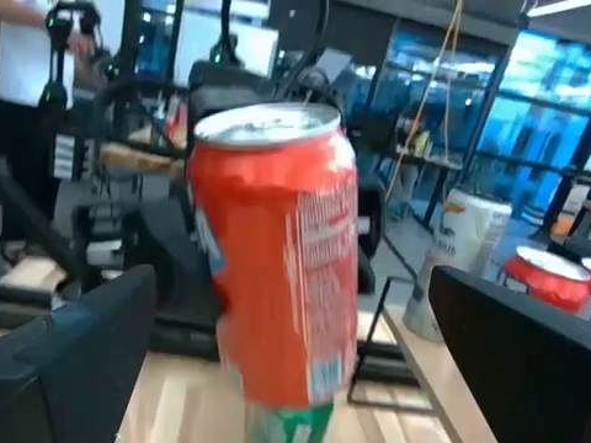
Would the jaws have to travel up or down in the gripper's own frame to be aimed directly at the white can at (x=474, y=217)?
Down.
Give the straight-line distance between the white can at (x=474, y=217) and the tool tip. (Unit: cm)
31.3 cm.
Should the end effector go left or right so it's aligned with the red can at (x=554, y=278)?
Right.
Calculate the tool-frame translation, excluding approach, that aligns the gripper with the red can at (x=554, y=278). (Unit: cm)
Right: 21.4 cm; down: 9.9 cm.
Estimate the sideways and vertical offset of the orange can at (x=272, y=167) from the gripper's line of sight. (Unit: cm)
Left: 0.9 cm; up: 2.3 cm.
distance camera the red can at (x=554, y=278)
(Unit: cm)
31.0 cm.
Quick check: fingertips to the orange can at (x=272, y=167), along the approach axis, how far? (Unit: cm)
3.9 cm.
